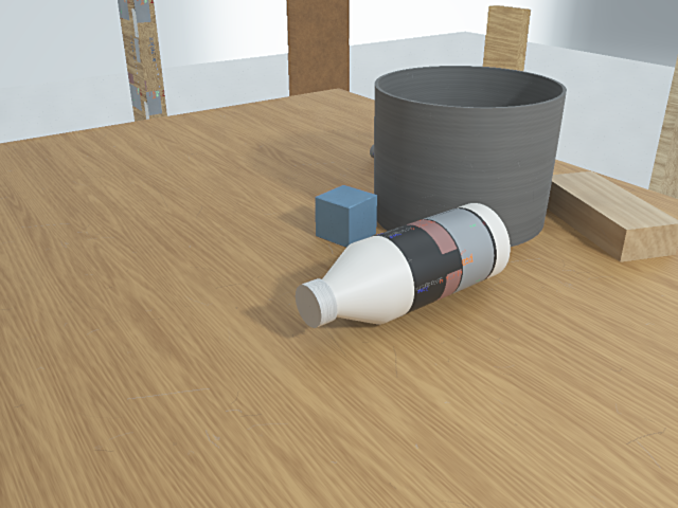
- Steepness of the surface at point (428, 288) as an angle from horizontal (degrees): 88
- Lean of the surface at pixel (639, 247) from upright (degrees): 0
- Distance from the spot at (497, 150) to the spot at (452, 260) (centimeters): 12
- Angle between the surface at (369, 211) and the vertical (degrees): 0
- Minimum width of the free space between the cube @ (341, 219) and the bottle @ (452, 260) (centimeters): 7
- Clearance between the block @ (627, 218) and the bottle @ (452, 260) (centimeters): 11
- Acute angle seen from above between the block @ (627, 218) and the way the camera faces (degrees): 14
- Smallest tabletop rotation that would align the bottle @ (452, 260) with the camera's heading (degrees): 53
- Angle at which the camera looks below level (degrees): 27
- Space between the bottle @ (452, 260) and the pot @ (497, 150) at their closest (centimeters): 2
